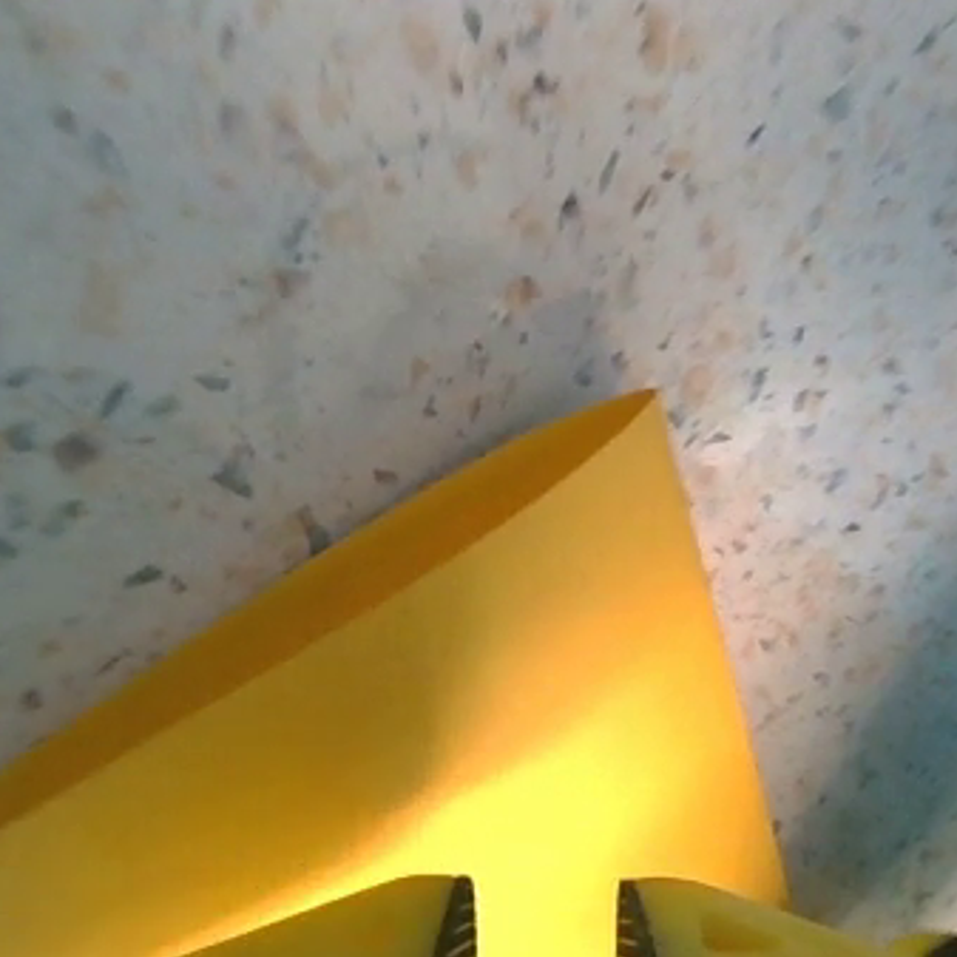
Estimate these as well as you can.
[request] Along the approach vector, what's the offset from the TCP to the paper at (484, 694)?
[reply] ~0.020 meters.
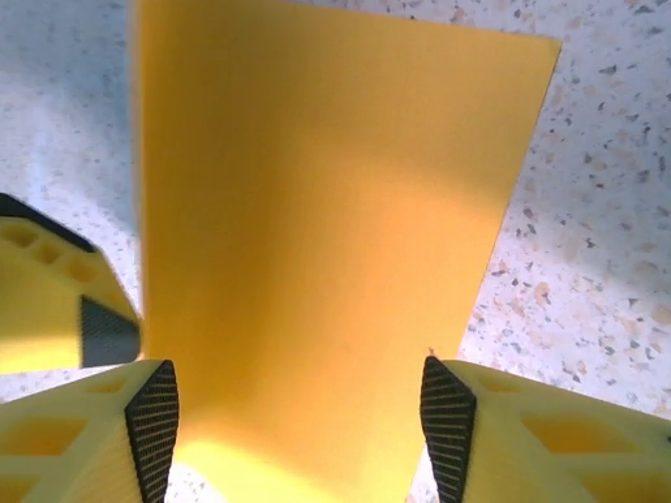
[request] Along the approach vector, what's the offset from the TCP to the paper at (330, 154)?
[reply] ~0.082 meters.
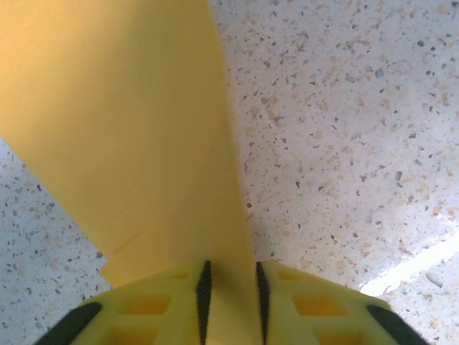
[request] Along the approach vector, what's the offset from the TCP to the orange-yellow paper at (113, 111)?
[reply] ~0.062 meters.
